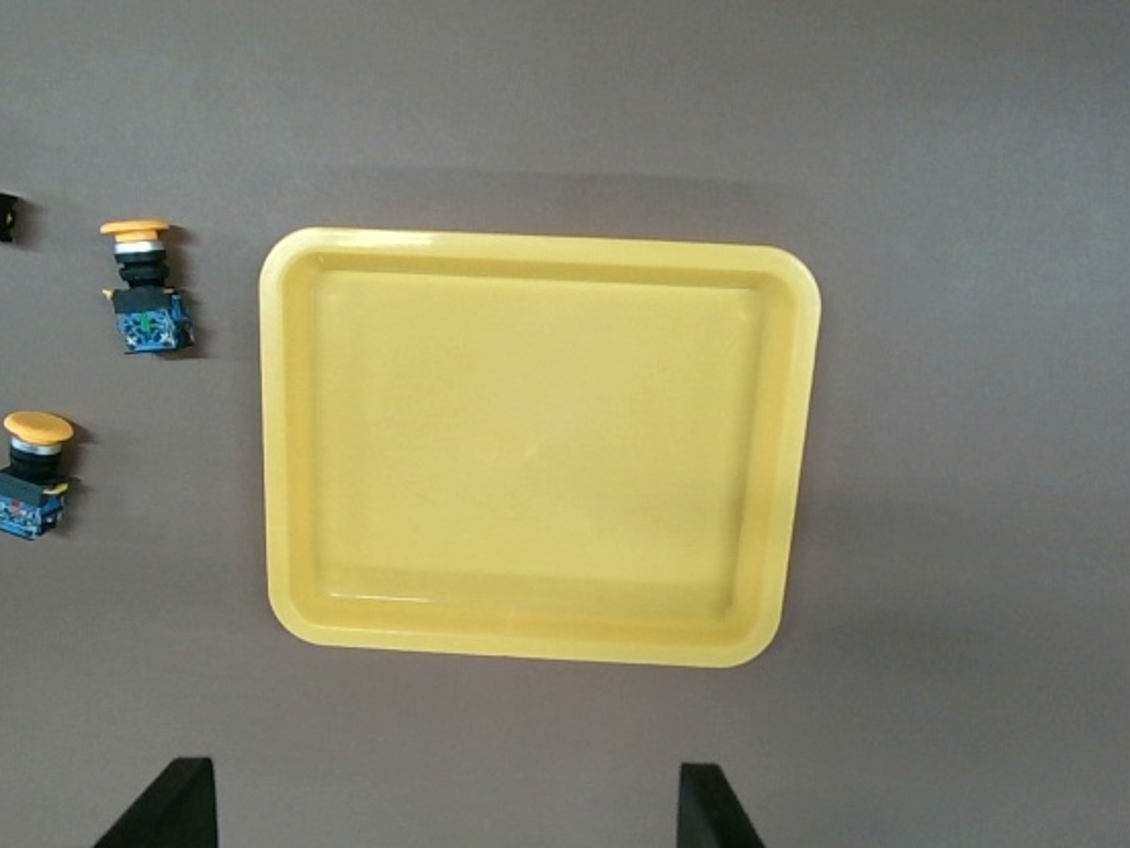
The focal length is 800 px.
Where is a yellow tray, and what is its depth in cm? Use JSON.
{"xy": [537, 441], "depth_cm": 51.9}
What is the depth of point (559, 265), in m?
0.475
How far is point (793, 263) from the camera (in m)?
0.463
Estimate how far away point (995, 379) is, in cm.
49.7
